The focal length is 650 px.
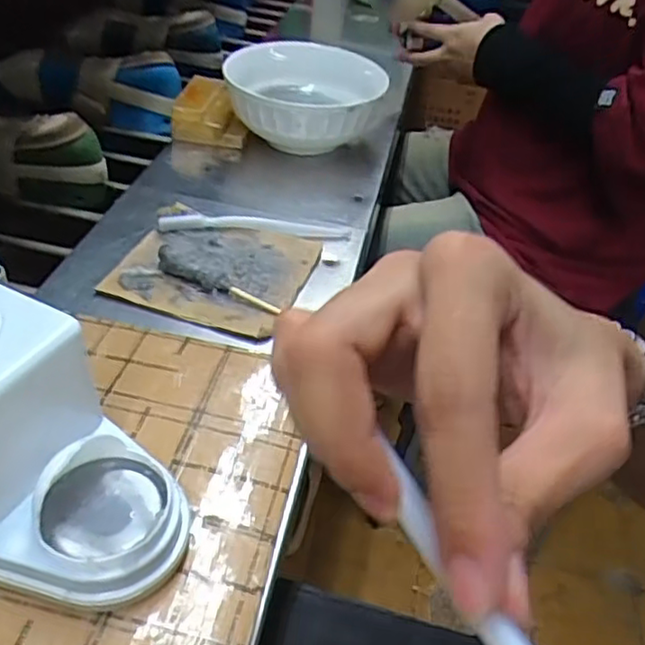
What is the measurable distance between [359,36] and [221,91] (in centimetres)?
58.4

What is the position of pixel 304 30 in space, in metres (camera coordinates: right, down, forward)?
(-0.037, -0.585, 1.291)

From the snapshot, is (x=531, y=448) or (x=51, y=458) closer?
(x=531, y=448)

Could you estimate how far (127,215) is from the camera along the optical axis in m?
0.601

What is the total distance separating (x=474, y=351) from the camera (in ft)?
0.504

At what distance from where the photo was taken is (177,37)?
0.942 metres

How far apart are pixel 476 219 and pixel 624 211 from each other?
20.3cm

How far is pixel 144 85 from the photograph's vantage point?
803 millimetres

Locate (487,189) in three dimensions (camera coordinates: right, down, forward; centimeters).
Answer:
(20.1, -16.2, 78.6)

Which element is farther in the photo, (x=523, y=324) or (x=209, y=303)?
(x=209, y=303)

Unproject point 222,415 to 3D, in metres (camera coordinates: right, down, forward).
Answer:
(-0.065, 0.060, 0.418)

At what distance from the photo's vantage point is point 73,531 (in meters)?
0.322

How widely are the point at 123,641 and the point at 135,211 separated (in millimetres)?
404

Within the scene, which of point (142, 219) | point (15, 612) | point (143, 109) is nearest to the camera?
point (15, 612)

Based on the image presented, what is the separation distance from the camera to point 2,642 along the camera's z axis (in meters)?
0.300

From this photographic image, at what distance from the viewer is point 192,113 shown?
0.703m

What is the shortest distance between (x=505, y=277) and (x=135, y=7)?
1218 millimetres

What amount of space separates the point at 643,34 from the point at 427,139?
1.296 feet

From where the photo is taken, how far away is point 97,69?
2.610 ft

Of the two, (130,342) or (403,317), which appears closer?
(403,317)

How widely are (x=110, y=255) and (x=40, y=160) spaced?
6.83 inches

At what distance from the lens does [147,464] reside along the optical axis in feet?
1.146

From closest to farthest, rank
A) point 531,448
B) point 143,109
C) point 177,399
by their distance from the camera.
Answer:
point 531,448
point 177,399
point 143,109
